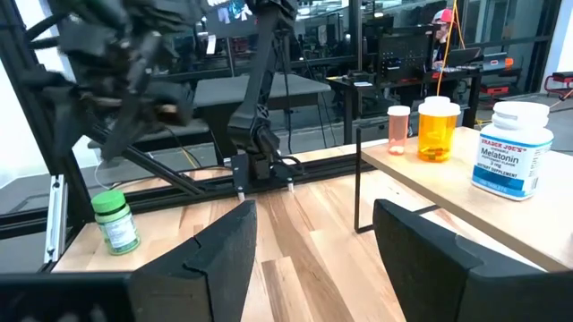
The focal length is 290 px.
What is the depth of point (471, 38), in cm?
353.9
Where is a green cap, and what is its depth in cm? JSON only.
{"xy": [108, 201], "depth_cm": 43.7}
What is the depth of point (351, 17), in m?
3.394
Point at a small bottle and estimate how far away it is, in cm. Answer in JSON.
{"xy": [398, 112], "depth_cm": 36.5}
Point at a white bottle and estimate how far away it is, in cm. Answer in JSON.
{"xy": [516, 139], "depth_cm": 24.9}
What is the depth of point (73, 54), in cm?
29.8
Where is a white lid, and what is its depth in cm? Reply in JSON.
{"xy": [432, 108], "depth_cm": 33.8}
